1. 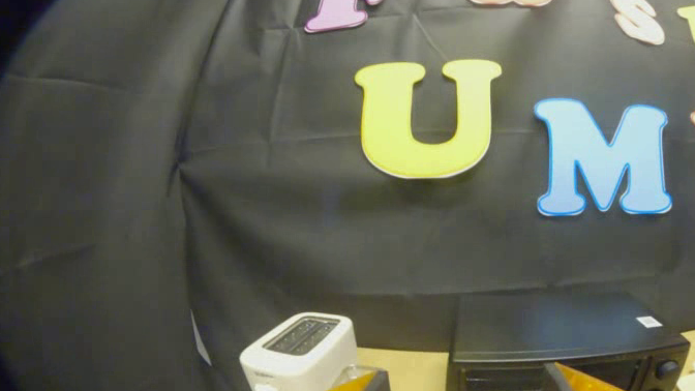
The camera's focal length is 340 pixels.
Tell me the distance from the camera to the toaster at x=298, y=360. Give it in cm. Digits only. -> 41.3
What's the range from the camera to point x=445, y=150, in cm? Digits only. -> 68.6
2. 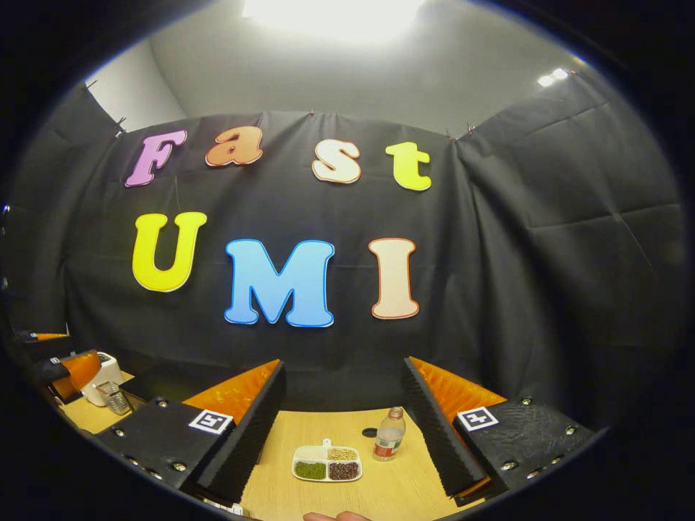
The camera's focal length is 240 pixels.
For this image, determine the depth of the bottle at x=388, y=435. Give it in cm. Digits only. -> 33.3
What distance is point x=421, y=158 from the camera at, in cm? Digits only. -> 83.9
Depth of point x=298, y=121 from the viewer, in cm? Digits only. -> 76.9
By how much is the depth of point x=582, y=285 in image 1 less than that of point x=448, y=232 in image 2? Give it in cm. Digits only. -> 20.4
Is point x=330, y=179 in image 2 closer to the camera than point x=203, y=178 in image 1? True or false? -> true
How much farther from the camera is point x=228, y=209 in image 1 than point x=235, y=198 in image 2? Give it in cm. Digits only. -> 17.3
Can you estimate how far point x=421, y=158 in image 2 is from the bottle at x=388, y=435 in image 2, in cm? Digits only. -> 104.3
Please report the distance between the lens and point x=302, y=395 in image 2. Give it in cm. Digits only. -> 58.6
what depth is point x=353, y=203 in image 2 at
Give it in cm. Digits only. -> 73.0
